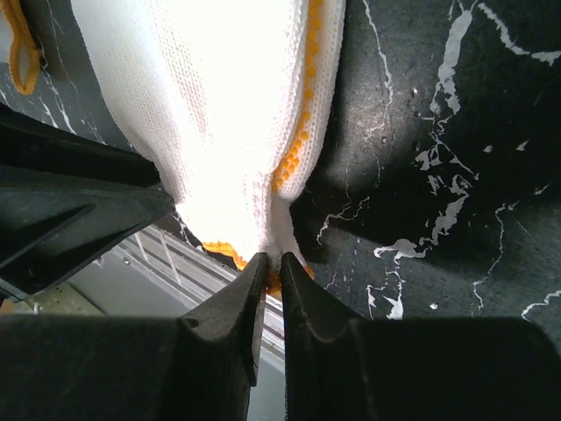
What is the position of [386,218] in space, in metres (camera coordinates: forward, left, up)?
(0.137, -0.042, -0.002)

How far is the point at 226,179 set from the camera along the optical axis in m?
0.14

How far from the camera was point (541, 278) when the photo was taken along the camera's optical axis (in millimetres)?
111

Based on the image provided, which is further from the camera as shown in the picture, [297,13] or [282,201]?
[282,201]

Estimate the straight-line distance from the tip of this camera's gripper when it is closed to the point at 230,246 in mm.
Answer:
32

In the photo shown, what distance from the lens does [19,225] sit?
15.3 centimetres

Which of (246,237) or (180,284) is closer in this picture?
(246,237)

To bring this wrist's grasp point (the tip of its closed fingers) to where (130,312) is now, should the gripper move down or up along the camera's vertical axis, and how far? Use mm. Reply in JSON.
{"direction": "down", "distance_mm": 135}

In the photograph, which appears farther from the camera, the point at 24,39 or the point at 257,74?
the point at 24,39

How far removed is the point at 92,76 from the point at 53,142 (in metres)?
0.08

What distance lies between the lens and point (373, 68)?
10.8 centimetres

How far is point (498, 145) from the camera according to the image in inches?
3.84

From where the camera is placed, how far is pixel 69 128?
0.29 m

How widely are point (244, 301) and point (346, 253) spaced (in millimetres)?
84

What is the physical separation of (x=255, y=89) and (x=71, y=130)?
9.62 inches

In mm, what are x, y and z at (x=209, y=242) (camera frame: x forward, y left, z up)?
(182, 38, -15)

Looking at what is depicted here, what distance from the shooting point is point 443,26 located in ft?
0.30

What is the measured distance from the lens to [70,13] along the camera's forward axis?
0.20 meters

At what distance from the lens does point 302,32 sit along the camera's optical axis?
3.86 inches

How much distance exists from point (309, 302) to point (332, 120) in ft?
0.23

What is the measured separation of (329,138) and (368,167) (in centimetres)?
1.9

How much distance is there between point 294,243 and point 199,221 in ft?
0.17

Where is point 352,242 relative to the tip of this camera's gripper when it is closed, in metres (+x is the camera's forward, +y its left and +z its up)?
(0.006, -0.035, 0.007)

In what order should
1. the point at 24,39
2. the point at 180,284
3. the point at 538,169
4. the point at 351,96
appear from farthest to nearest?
the point at 180,284
the point at 24,39
the point at 351,96
the point at 538,169

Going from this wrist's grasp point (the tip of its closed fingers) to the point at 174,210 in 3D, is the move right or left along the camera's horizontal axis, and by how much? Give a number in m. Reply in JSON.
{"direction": "left", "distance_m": 0.052}

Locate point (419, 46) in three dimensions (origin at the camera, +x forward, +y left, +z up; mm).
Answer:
(96, -39, 48)

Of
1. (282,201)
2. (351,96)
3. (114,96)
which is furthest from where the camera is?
(114,96)
